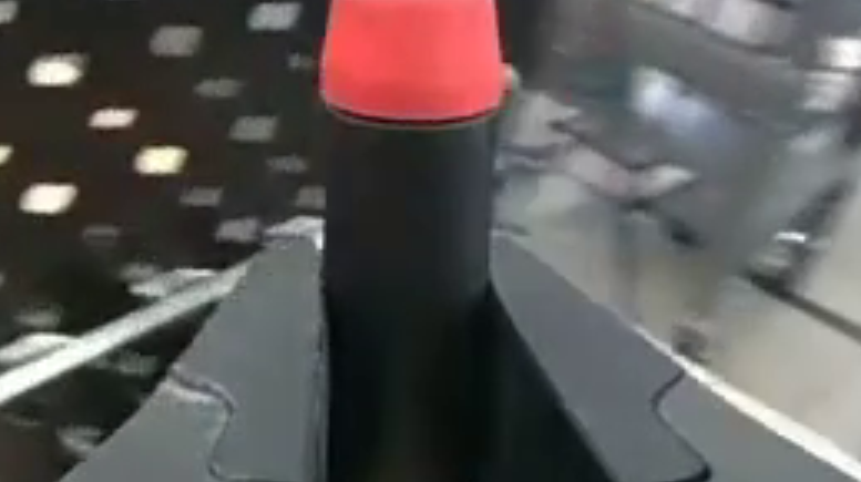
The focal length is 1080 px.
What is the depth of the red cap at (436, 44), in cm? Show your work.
Actual size ≈ 1.4 cm
Edge pixels: (324, 44), (500, 44)
Size in the image = 500 − 324 = 176 px
Distance = focal length × actual size ÷ size in the image = 1080 × 1.4 ÷ 176 = 8.6 cm
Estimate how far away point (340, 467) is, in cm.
9.1
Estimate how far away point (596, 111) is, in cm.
250.9
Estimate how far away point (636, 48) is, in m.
2.201
